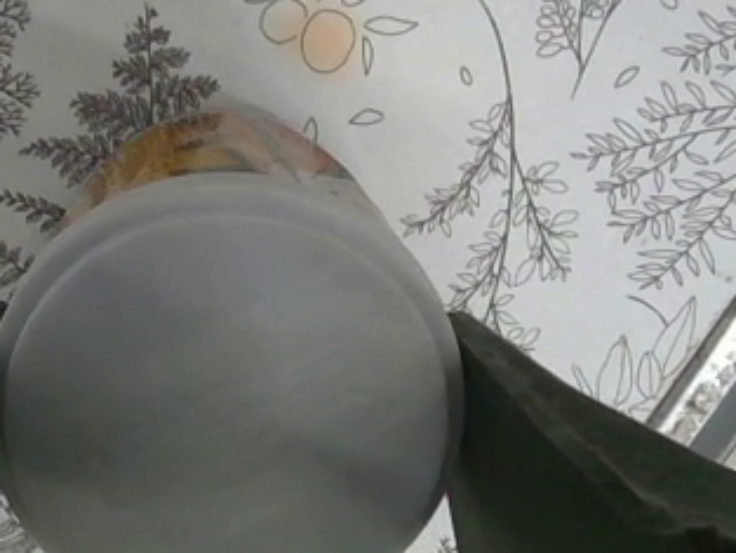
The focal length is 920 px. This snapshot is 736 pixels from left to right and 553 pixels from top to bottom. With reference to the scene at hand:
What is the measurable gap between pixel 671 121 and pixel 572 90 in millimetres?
23

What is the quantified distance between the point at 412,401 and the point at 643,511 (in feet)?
0.154

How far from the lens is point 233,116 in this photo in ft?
0.600

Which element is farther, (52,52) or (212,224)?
(52,52)

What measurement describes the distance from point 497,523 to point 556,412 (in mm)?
17

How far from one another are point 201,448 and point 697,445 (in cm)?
14.9

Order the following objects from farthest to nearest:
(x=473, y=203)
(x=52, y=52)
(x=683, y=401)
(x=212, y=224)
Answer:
1. (x=683, y=401)
2. (x=473, y=203)
3. (x=52, y=52)
4. (x=212, y=224)

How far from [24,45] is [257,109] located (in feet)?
0.163

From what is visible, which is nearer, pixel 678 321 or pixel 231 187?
pixel 231 187

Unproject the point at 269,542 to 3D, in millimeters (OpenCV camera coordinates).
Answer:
(-13, 34, 121)

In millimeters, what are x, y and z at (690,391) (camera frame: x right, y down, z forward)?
(72, 26, 222)

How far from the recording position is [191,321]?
0.109 meters

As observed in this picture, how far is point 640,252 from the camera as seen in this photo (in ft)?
0.689

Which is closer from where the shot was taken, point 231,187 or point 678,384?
point 231,187

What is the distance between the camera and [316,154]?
0.181 meters

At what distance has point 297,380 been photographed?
114mm

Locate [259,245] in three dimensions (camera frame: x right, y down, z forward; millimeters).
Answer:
(-13, -4, 108)

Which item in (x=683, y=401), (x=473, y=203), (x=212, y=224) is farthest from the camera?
(x=683, y=401)

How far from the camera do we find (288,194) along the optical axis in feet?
0.362

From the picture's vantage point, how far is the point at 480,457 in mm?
117

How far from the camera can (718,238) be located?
0.694ft

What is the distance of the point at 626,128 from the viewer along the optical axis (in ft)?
0.659

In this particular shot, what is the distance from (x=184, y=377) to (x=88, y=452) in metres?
0.016
